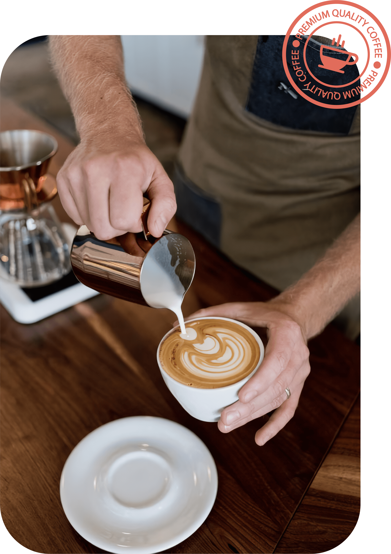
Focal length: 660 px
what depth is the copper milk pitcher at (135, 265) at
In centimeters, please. roughly 54.4 cm
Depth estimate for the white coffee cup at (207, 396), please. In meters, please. roughly 0.554 m
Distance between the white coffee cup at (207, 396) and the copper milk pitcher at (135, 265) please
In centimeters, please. roughly 12.4 cm
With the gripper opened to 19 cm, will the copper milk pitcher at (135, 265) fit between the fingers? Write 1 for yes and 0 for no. 1
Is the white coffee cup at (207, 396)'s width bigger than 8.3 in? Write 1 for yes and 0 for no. 0
